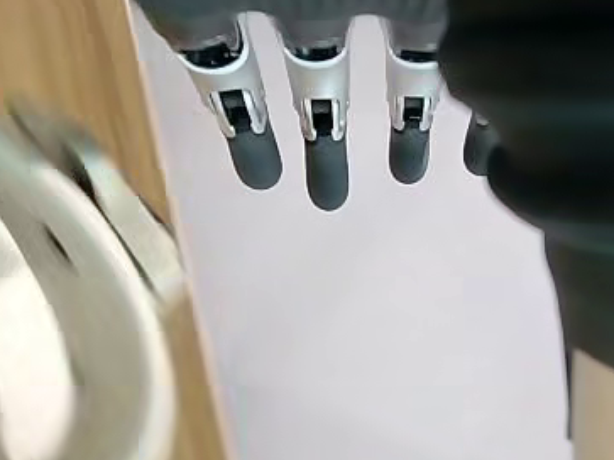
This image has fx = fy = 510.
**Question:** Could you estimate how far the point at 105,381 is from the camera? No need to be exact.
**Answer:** ~16 centimetres

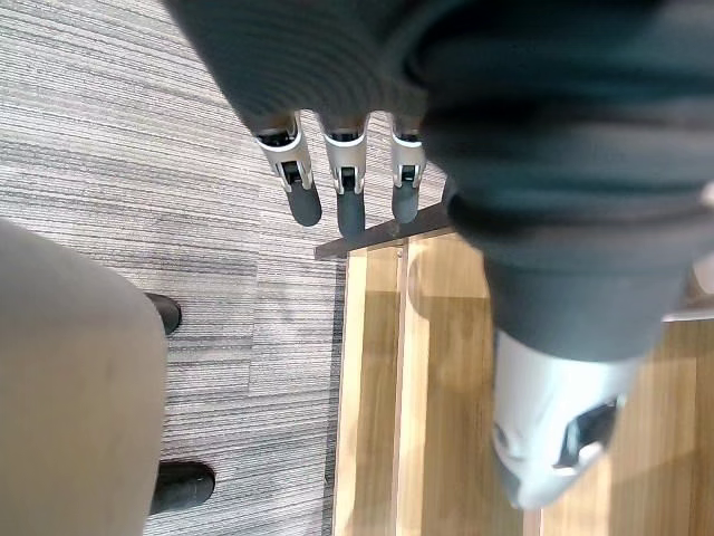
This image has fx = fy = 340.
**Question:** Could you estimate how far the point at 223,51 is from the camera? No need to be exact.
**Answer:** ~6 centimetres

